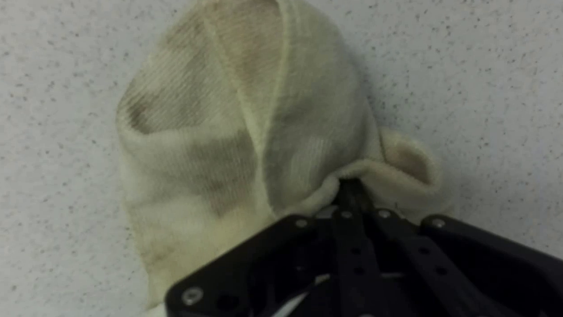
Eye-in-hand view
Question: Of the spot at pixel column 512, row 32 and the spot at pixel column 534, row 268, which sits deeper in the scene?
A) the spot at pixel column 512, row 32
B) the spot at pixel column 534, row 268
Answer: A

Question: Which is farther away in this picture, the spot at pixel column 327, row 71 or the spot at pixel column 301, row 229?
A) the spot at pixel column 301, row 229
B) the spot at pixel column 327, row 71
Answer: B

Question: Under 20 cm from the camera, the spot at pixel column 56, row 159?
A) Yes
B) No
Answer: A

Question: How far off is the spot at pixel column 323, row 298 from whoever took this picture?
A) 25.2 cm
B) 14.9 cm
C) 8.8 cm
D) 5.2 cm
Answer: C

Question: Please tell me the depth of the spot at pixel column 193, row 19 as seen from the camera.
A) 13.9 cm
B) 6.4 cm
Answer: A

